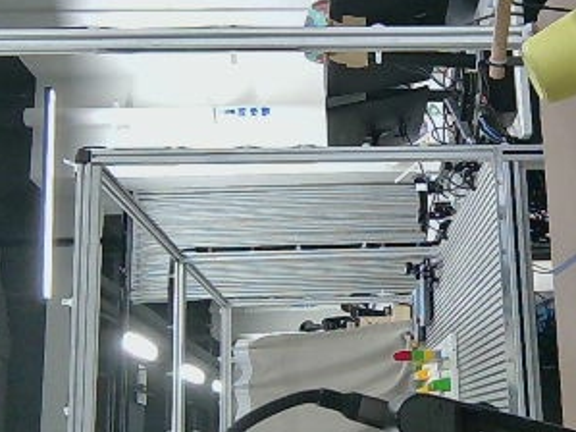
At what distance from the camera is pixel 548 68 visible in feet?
2.378

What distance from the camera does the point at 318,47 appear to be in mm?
1412

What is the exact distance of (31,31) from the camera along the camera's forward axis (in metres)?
1.444

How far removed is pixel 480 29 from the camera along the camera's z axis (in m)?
1.402

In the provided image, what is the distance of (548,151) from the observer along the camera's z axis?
1336 mm

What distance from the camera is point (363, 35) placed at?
139.8 centimetres

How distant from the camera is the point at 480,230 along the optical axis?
2.251 metres

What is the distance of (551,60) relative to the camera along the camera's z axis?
722 mm

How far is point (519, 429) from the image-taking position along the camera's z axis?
0.358 meters
